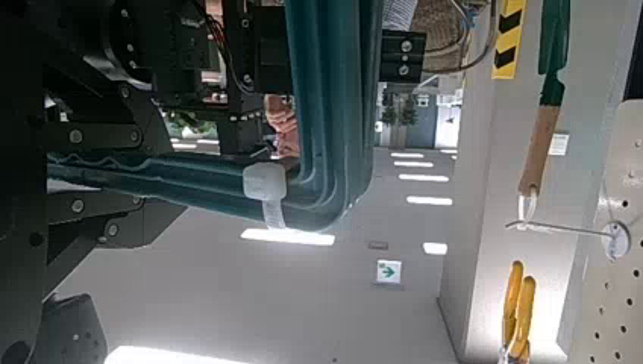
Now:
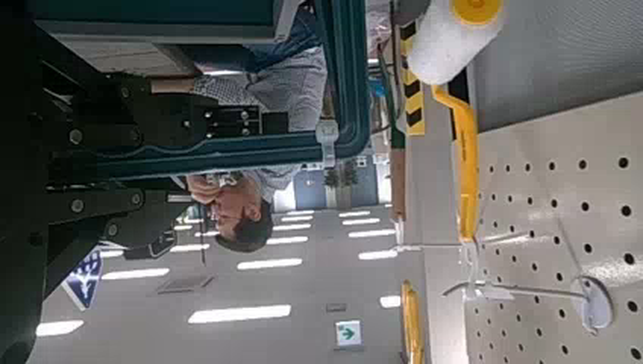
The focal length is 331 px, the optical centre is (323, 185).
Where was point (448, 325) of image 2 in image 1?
[495, 283]
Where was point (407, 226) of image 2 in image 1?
[470, 178]
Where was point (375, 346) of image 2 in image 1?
[413, 288]
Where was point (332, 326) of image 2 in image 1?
[373, 263]
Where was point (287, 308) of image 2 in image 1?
[331, 238]
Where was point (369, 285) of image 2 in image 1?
[416, 230]
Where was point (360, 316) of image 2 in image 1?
[401, 257]
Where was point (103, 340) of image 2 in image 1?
[168, 241]
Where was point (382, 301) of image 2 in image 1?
[426, 246]
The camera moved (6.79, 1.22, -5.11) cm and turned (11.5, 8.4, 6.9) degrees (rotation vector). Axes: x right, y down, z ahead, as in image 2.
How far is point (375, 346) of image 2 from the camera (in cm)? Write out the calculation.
Match in image 1: (413, 288)
Lens distortion: small
Without the rotation = (413, 288) rotated by (-11.5, -8.4, -6.9) degrees = (384, 352)
Parallax in x = 384 − 375 = 9 px, too small to triangulate
Depth by eye ≈ 281.6 cm
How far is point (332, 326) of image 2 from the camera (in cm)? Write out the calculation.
Match in image 1: (373, 263)
Lens distortion: small
Without the rotation = (373, 263) rotated by (-11.5, -8.4, -6.9) degrees = (339, 332)
Parallax in x = 339 − 332 = 7 px, too small to triangulate
Depth by eye ≈ 314.6 cm
